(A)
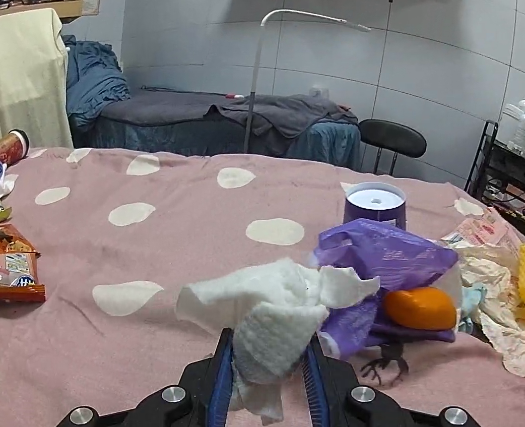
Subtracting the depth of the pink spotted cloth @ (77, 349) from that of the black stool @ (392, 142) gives 108 centimetres.
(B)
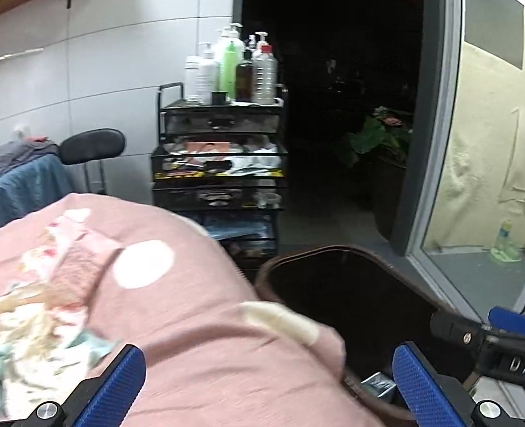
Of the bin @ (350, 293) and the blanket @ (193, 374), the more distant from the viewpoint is the bin.
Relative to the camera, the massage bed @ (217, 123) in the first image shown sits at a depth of 103 centimetres.
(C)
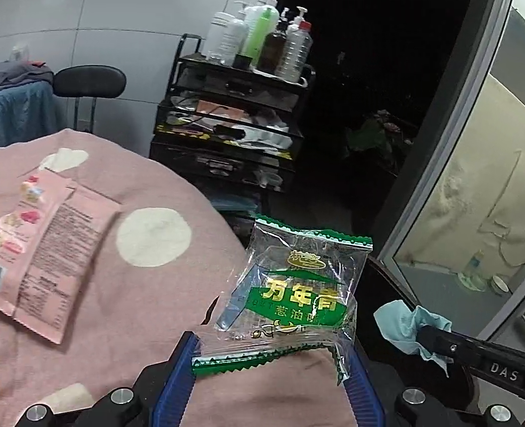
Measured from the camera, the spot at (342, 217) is 225 centimetres away.
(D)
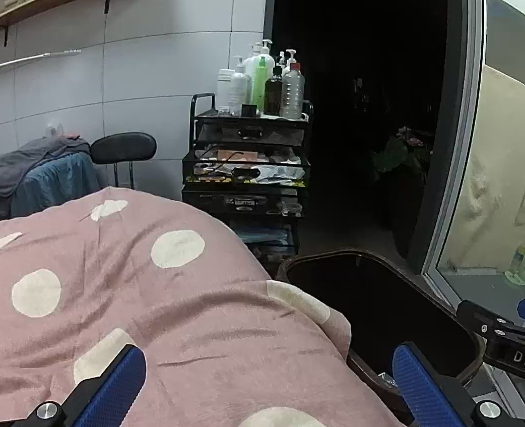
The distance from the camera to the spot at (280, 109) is 90 centimetres.
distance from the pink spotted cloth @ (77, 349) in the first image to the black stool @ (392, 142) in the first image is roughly 137 centimetres
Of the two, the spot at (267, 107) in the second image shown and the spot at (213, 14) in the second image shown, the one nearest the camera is the spot at (267, 107) in the second image shown.
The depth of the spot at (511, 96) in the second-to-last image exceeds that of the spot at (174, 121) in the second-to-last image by 54 centimetres.
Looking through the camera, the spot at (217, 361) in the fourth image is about 20 centimetres away.
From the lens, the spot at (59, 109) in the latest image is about 126 centimetres away.
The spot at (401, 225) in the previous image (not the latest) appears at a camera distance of 159 centimetres.
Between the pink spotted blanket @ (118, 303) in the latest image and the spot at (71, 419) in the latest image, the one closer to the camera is the spot at (71, 419) in the latest image.
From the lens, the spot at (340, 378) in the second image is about 24 centimetres away.
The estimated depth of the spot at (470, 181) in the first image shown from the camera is 117 centimetres.
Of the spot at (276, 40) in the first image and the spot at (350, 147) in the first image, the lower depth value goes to the spot at (350, 147) in the first image.
